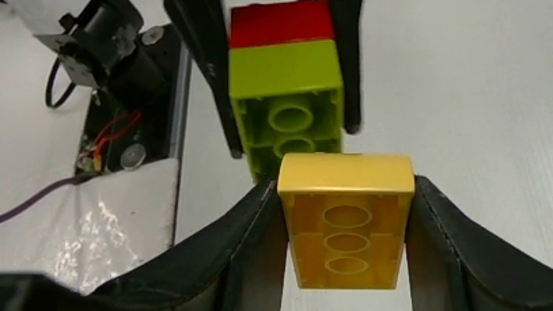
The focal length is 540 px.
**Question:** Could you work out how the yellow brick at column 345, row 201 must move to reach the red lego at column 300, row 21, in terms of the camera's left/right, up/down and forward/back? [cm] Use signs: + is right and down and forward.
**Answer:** (-1.4, -5.0, 3.9)

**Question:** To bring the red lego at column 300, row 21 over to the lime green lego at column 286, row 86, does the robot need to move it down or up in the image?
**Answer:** down

